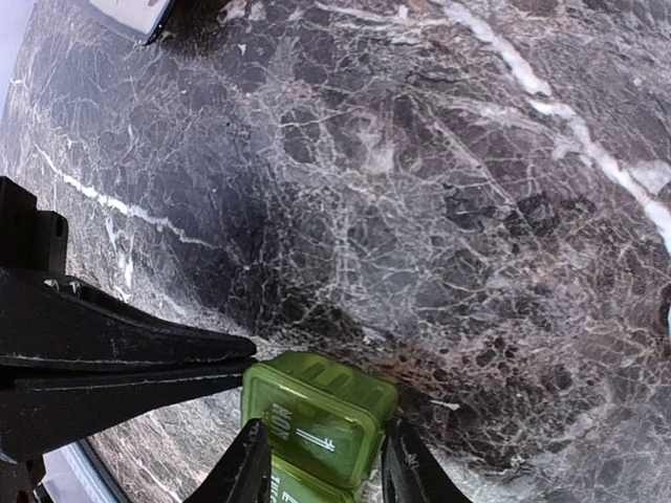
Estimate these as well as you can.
Relative to the camera, the spot at (328, 216) sits at a depth of 108 millimeters.
The spot at (209, 221) appears at a camera distance of 134 millimeters.
Comparing the spot at (501, 374) and the spot at (254, 228), the more distant object is the spot at (254, 228).
From the camera, the spot at (475, 401) is more distant than the spot at (31, 300) by 28 millimeters.
